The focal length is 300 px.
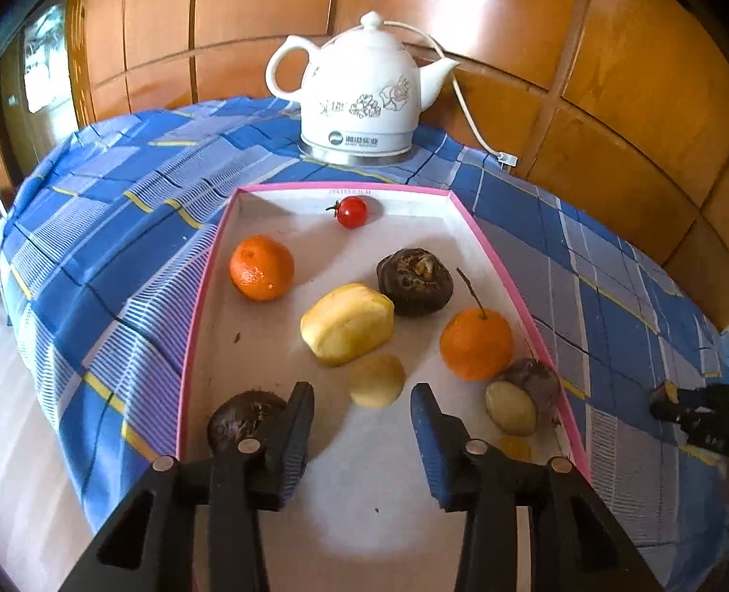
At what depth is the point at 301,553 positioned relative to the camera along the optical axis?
0.090 meters

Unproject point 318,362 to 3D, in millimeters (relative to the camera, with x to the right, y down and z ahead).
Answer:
(-25, 36, 155)

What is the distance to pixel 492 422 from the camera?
0.143 metres

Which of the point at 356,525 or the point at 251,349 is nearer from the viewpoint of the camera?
the point at 356,525

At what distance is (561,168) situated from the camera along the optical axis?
38.6 centimetres

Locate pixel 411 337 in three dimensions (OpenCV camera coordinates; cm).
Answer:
(2.8, 2.5, 17.4)

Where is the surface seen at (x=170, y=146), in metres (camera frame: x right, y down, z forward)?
(-0.308, -0.247, 0.351)

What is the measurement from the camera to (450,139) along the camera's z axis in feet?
1.453

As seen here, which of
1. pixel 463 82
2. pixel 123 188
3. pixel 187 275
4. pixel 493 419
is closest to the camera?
pixel 493 419

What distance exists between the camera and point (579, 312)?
8.90 inches

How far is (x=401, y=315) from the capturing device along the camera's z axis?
0.183 metres

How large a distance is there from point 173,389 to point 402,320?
0.140 m

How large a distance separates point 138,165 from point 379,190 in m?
0.376

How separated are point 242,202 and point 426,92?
25.4 cm

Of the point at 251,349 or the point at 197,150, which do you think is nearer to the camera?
the point at 251,349

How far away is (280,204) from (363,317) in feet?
0.453

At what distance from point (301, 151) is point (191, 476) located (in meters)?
0.361

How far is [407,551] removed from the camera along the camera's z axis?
3.75 inches

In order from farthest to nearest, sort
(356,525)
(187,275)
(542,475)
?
1. (187,275)
2. (356,525)
3. (542,475)

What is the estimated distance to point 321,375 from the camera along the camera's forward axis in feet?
0.495

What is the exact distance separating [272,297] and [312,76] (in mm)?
277

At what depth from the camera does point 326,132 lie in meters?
0.301

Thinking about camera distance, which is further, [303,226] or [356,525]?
[303,226]
